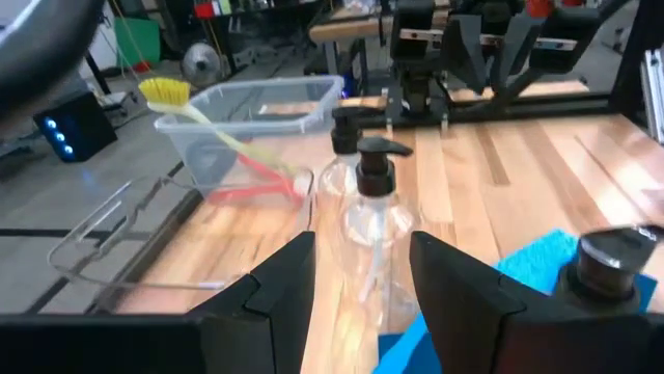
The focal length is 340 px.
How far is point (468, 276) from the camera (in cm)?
7.3
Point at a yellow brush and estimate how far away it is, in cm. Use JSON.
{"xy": [164, 91], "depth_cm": 47.7}
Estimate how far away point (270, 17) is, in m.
4.282
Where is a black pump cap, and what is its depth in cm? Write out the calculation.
Pixel: (375, 170)
Opposite edges: (362, 194), (388, 140)
Size in the image = sqrt((388 - 362)^2 + (194 - 140)^2) = 60 px
Actual size ≈ 4.5 cm
Distance from the camera = focal length * actual size / size in the image = 340 * 4.5 / 60 = 25.5 cm
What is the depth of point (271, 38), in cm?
442.6
